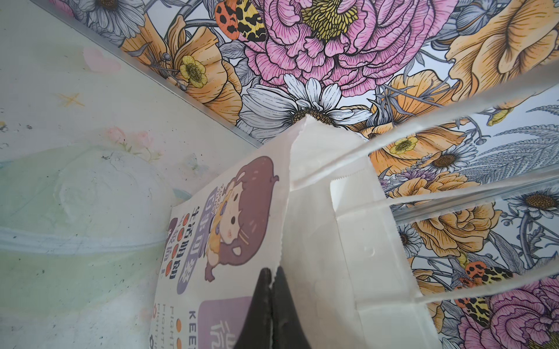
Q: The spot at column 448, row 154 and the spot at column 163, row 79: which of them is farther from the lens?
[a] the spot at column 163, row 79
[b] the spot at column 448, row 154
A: b
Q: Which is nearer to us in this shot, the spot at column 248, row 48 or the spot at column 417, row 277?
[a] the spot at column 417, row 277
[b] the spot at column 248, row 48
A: b
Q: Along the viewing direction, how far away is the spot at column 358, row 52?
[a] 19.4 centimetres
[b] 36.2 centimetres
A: b
